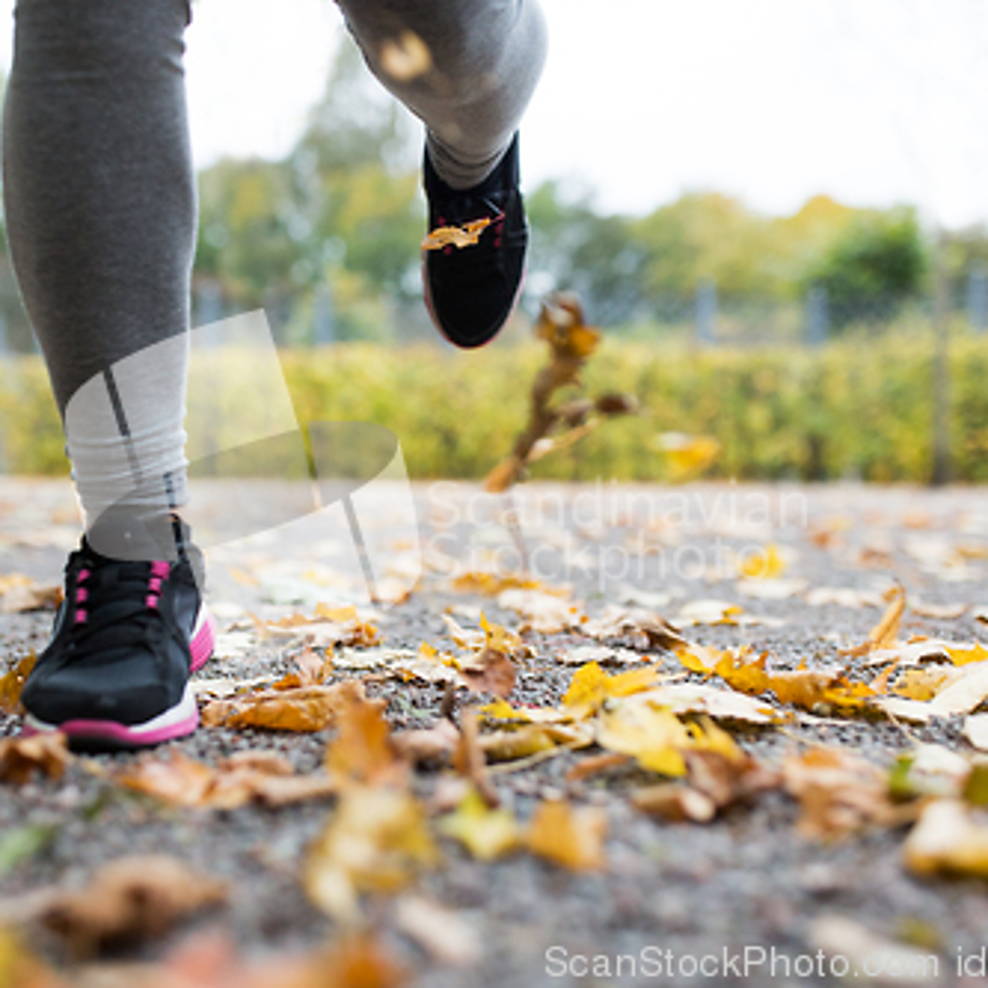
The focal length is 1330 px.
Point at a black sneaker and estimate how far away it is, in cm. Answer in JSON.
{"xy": [476, 253], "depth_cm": 110.7}
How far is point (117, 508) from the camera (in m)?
0.90
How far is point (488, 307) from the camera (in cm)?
112.7
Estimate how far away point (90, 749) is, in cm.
83.4
